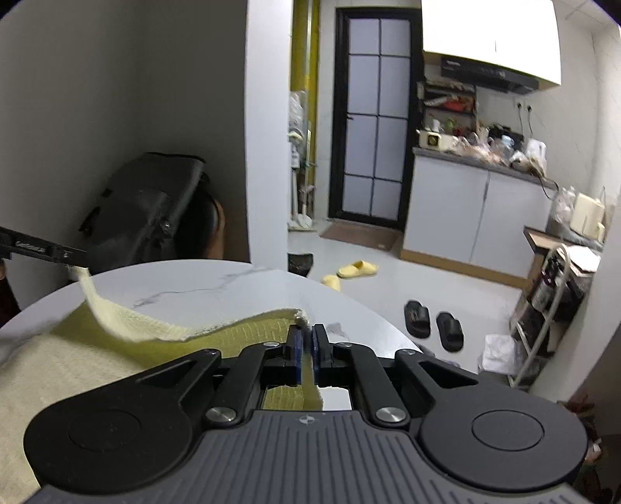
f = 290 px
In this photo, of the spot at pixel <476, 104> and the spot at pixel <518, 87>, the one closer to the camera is the spot at pixel <518, 87>.
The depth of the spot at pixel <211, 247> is 0.65 metres.
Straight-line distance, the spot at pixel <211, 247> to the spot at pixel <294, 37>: 2.13 metres.
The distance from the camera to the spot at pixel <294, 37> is 1.81 metres.
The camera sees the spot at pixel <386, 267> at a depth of 1.87 metres.
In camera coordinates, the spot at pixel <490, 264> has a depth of 1.66 metres.
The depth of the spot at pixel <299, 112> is 2.04 metres.
